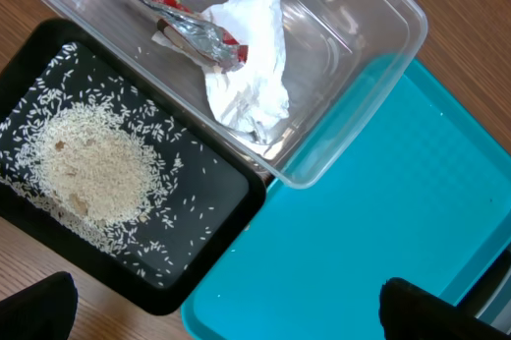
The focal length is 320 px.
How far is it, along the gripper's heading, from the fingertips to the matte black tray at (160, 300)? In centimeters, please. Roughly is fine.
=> 20
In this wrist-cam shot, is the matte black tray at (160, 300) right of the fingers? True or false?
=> False.
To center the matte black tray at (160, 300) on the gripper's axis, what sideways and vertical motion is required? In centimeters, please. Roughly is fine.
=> 8 left, 22 down
